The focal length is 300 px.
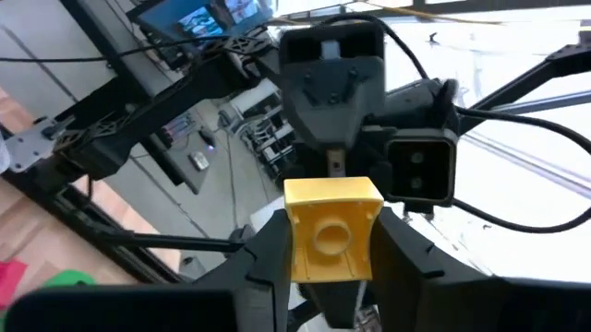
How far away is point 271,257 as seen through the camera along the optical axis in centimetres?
7.0

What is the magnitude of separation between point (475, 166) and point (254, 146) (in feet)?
11.69

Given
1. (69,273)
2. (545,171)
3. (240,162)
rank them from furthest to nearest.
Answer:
(240,162), (545,171), (69,273)

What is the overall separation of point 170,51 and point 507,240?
3.76 metres

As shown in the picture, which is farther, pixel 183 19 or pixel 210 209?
pixel 210 209

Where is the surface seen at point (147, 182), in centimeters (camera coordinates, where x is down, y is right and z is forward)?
(11.0, -123.8, 245.0)

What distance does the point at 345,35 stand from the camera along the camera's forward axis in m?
0.17

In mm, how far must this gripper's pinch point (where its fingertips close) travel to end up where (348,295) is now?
56

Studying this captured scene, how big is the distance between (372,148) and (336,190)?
107 millimetres

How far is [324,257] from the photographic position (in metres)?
0.10

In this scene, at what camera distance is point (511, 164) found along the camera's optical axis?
2.97 metres

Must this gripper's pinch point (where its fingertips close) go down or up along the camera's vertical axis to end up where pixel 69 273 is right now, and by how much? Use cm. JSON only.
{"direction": "down", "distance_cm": 11.9}

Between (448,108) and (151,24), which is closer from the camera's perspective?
(448,108)

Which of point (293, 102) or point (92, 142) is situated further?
point (92, 142)

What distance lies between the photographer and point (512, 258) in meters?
3.19

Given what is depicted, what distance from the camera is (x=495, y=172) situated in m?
3.12

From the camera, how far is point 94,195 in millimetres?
615

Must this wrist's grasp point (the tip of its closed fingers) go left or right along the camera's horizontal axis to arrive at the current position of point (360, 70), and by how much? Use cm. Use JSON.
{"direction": "right", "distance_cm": 2.3}

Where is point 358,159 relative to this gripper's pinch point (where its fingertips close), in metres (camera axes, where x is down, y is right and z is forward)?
(-0.025, 0.029, 0.086)

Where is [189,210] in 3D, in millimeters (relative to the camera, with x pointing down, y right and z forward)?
(396, -1020, 2818)

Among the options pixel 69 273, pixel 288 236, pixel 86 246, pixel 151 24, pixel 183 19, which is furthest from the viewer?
pixel 183 19

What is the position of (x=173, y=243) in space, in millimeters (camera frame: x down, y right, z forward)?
(148, -246, 588)

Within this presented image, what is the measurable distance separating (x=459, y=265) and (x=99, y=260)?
64.2 centimetres

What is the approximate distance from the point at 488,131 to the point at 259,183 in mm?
3546

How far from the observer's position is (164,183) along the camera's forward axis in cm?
268.9

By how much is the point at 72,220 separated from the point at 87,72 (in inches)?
104.18

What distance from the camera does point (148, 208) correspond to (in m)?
2.24
